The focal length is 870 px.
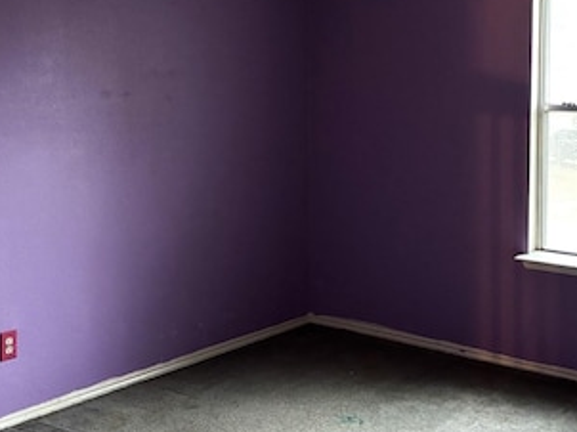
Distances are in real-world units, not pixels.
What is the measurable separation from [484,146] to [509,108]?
229 millimetres

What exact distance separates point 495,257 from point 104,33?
6.82 ft

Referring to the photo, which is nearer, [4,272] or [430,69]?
[4,272]

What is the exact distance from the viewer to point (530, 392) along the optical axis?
3835 mm

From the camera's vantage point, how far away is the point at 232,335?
4577 millimetres

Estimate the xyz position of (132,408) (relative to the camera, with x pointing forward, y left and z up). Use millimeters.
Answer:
(3808, 635, -786)

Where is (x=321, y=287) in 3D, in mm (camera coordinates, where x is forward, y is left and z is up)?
(4926, -192, -393)

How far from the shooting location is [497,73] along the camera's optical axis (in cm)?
403

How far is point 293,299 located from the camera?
4.90 metres

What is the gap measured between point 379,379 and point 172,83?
1670 mm

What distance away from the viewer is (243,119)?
4479mm

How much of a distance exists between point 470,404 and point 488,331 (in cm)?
59

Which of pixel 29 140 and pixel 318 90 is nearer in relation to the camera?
pixel 29 140

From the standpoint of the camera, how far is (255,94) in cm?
452

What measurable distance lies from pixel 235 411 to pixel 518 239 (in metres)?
1.50

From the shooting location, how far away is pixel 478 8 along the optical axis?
13.3 ft

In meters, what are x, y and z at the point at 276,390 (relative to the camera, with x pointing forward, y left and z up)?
(3.95, 0.05, -0.76)

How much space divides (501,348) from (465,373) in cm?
25

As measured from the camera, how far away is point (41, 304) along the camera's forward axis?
12.3ft
